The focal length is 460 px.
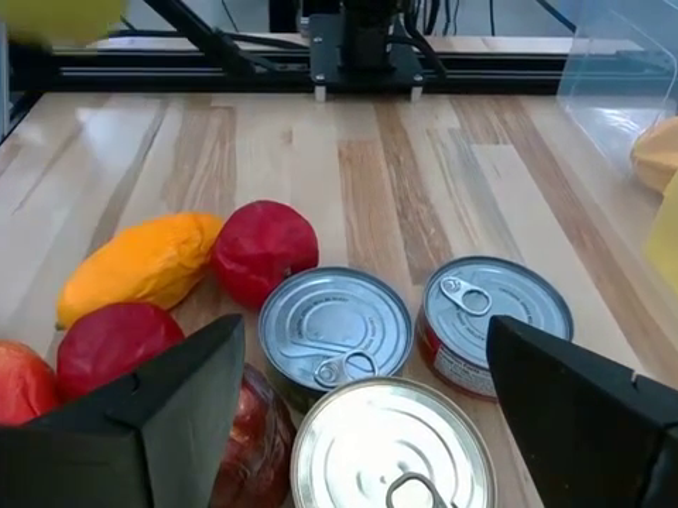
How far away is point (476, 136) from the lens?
470mm

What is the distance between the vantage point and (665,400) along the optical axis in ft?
0.223

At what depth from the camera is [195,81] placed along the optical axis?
504 mm

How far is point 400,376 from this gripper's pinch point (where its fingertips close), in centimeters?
14.8

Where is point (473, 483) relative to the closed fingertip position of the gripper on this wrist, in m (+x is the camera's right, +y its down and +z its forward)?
(0.050, 0.078, 0.085)

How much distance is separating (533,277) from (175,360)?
260 mm

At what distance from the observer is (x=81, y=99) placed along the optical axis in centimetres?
49.0

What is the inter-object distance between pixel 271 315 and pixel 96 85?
0.398 m

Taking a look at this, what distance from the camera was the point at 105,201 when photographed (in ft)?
1.220

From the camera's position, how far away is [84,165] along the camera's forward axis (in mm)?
404

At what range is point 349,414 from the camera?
0.690 feet

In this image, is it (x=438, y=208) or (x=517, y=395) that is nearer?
(x=517, y=395)

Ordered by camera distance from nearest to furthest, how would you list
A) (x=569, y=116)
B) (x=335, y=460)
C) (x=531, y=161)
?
(x=335, y=460)
(x=531, y=161)
(x=569, y=116)

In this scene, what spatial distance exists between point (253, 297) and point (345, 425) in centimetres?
10.0

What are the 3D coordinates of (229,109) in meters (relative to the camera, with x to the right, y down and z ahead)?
(-0.117, -0.155, 0.489)

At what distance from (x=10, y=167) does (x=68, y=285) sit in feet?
0.751

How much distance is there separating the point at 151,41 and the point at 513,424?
25.04 inches

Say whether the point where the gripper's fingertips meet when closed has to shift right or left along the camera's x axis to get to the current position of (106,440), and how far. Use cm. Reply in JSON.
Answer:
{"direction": "left", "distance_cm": 3.4}

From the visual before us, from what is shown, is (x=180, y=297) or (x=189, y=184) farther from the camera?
(x=189, y=184)

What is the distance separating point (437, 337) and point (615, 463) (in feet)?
0.631

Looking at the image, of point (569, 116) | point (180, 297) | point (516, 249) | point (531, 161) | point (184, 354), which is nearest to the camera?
point (184, 354)

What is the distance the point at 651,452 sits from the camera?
2.41 inches

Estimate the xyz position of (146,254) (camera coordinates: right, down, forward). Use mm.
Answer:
(-113, 0, 266)

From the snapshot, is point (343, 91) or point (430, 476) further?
point (343, 91)

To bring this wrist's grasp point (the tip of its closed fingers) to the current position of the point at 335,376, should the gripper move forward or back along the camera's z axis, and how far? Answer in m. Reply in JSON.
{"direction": "forward", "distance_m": 0.127}

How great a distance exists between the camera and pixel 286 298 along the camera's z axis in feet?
0.883

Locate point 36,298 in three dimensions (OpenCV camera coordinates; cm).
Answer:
(-20.1, 3.0, 29.8)
